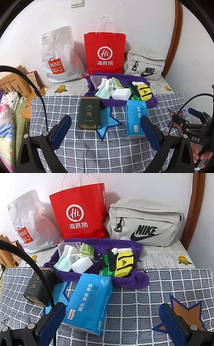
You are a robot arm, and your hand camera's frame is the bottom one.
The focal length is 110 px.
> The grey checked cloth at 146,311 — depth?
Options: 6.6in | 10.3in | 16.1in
10.3in
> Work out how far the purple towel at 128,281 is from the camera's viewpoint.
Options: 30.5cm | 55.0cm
30.5cm
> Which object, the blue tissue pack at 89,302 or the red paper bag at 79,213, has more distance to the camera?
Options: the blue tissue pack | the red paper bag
the red paper bag
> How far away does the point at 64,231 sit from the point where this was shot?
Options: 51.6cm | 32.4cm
51.6cm
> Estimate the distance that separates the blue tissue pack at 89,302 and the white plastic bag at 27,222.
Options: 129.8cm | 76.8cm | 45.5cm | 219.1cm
45.5cm
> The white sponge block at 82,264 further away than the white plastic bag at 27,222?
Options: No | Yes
No
